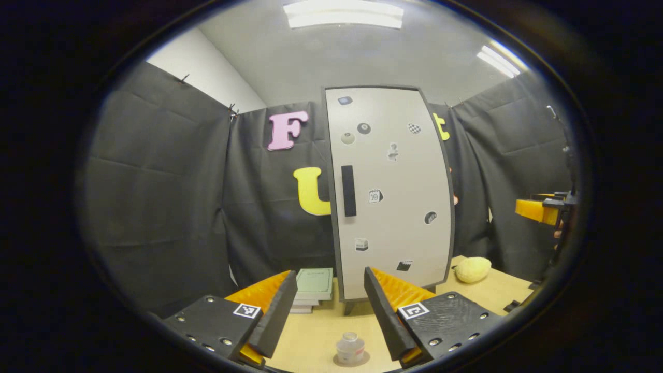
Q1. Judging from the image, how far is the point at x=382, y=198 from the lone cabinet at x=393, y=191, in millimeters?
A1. 45

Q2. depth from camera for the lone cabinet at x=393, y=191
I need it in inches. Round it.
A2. 19

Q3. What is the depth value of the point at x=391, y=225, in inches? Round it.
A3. 19

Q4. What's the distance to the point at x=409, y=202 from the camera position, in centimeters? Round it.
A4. 48

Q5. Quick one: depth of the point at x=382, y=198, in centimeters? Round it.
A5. 49

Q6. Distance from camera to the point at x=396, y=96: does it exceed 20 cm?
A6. Yes

